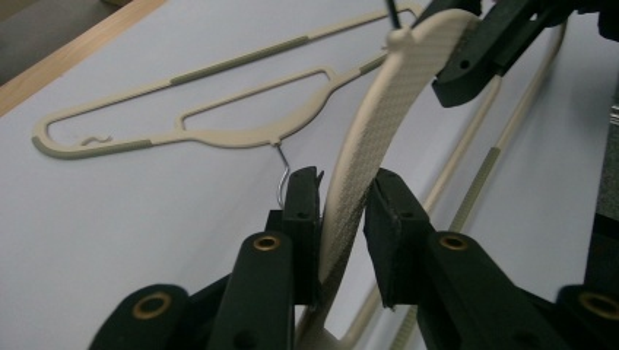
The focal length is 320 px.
distant one of the spot at (302, 60), the spot at (248, 131) - the spot at (302, 60)
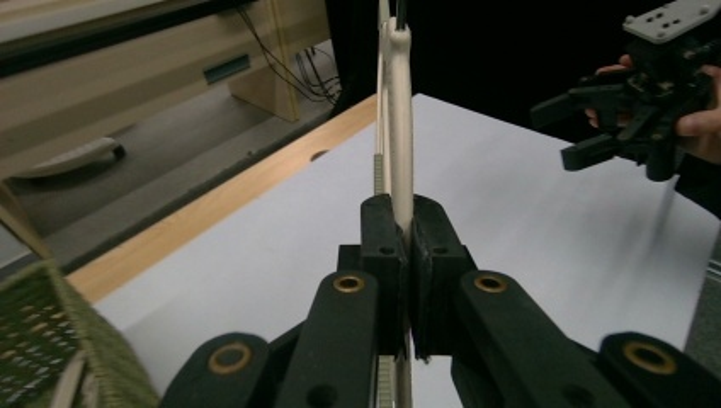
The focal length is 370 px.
distant one of the spot at (193, 87), the spot at (53, 114) - the spot at (193, 87)
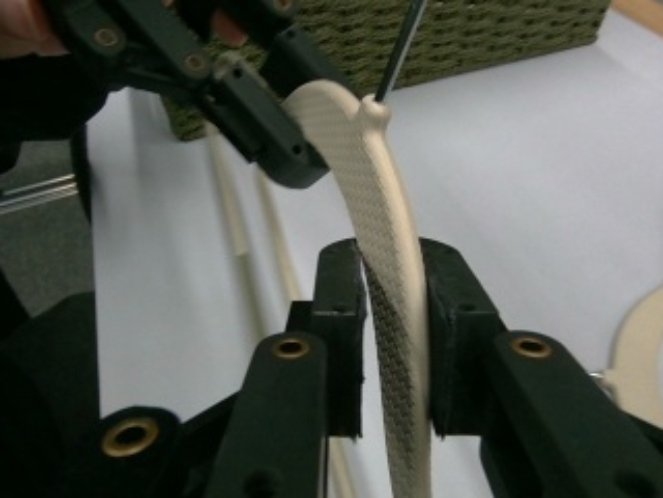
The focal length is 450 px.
distant one of the spot at (243, 231), the spot at (54, 312) - the spot at (54, 312)
